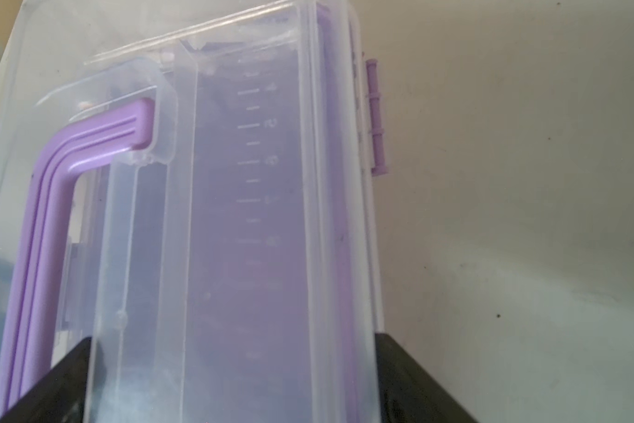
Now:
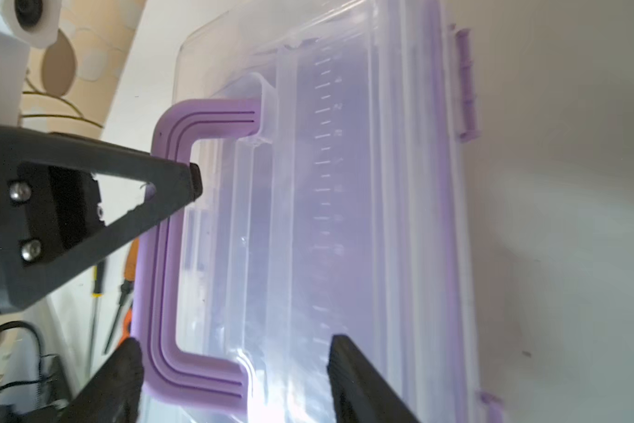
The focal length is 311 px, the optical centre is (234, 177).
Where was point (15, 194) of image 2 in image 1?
moved
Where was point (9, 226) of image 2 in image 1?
moved
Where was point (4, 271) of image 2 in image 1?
moved
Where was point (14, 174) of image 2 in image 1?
moved
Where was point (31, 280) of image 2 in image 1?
moved
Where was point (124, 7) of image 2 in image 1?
out of view
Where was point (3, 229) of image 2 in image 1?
moved
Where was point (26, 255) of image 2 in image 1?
moved
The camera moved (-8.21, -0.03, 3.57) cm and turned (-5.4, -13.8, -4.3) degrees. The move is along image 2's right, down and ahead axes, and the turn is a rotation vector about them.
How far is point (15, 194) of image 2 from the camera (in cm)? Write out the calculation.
Match in image 1: it moved, so can't triangulate
Depth ≈ 12.0 cm
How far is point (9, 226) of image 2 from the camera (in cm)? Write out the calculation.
Match in image 1: it moved, so can't triangulate
Depth ≈ 11.7 cm
